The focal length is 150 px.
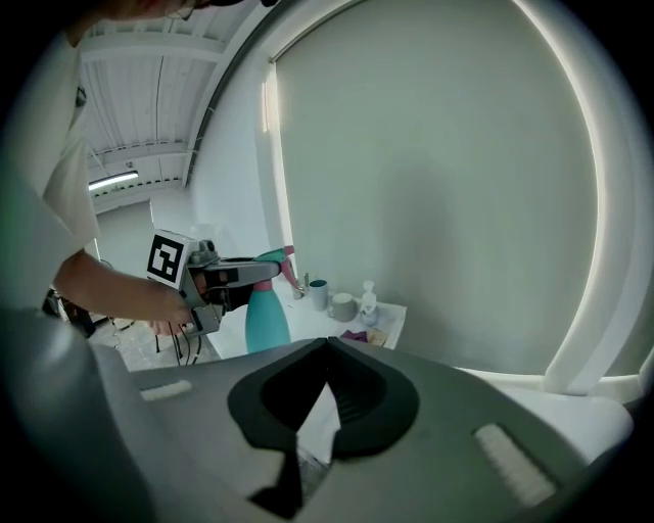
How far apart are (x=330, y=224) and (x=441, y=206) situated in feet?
1.67

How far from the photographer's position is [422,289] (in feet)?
1.91

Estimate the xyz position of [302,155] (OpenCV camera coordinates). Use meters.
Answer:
(-0.137, -0.592, 0.762)

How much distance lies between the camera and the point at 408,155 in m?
0.47

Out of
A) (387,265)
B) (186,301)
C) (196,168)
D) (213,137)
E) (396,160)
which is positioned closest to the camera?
(186,301)

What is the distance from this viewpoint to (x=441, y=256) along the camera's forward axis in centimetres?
50.4

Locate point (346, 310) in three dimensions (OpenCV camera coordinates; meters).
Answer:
(0.075, 0.187, 0.576)

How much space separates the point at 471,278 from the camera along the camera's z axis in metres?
0.45

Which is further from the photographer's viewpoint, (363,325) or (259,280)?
(363,325)

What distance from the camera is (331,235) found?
2.636ft

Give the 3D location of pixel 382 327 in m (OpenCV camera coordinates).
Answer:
(0.196, 0.235, 0.508)

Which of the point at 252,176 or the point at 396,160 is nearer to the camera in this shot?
the point at 396,160

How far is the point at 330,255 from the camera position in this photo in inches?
33.45

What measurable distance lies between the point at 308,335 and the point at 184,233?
5115mm

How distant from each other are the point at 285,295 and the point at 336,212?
0.53 metres

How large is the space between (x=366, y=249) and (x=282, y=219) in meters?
0.60

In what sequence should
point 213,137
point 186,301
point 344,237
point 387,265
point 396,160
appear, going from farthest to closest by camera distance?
point 213,137 → point 344,237 → point 387,265 → point 396,160 → point 186,301

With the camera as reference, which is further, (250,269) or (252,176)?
(252,176)

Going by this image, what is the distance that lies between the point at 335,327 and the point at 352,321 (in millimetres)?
68

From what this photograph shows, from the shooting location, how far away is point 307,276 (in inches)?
29.94

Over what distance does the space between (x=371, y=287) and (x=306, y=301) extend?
1.274 feet

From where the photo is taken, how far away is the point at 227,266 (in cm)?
18.6

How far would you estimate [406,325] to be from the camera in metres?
0.67
